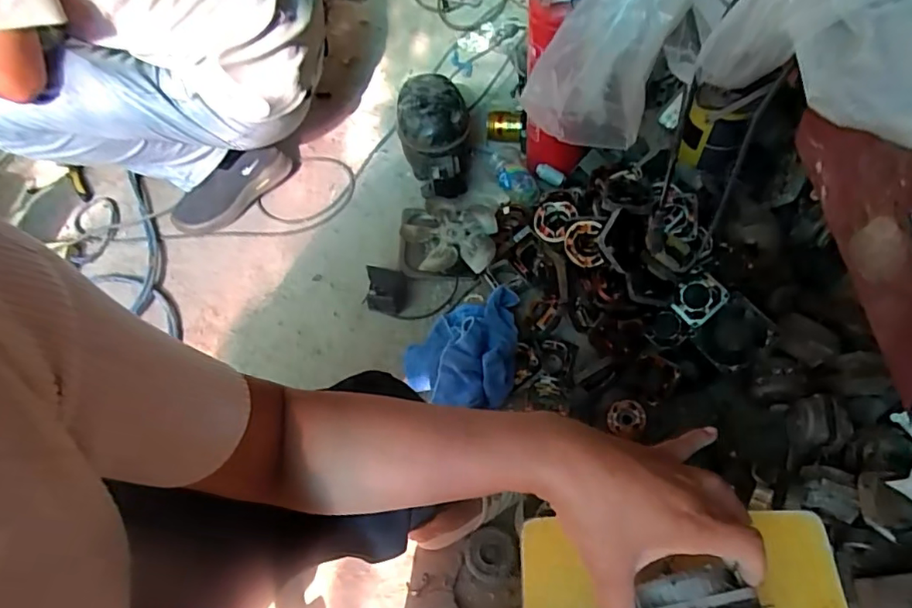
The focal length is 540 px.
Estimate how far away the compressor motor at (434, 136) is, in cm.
112.4
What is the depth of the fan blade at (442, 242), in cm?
107.5
